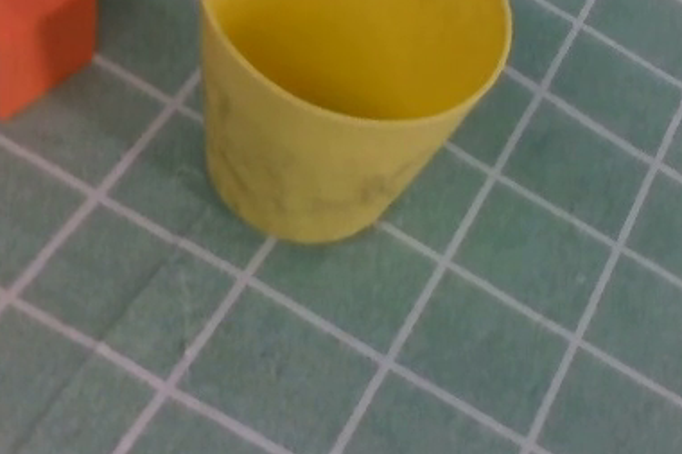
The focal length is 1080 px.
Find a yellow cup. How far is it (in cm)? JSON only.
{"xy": [349, 70], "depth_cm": 34.2}
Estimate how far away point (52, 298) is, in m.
0.30
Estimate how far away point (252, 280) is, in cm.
32.3
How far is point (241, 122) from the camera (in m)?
0.27
